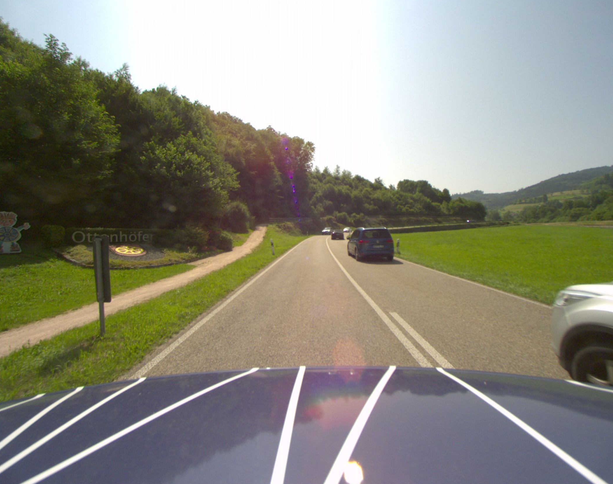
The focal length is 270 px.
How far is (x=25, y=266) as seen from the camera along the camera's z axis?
1031 centimetres

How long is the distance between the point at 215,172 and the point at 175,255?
11.5m

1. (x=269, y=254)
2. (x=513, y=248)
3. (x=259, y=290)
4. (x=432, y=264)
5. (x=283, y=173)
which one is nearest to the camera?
(x=259, y=290)

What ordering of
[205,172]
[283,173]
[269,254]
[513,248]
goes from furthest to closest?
[283,173] → [513,248] → [205,172] → [269,254]

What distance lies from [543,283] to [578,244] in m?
21.5

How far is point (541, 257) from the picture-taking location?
659 inches

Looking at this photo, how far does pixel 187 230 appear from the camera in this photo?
58.4ft

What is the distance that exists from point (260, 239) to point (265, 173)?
1294 inches

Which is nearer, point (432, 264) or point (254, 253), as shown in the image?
point (432, 264)

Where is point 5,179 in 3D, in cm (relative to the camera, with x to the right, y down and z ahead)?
(-1558, -325, 1342)

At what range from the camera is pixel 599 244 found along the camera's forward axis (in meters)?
22.7

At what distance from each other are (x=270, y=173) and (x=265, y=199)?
741 centimetres

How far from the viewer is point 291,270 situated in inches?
445

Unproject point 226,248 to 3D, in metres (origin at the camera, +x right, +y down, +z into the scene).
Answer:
(-6.08, 0.49, 19.99)

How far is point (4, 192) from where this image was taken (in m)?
12.9

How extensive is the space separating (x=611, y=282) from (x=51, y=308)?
17545mm

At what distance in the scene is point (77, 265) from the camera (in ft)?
36.3

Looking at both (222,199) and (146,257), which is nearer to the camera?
(146,257)

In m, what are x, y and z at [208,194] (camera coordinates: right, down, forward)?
(-7.61, -3.66, 20.40)

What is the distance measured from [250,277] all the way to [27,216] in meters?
17.1

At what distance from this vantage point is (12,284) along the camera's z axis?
8.46m

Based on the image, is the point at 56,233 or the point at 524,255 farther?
the point at 524,255

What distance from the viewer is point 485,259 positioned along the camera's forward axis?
16.6 meters
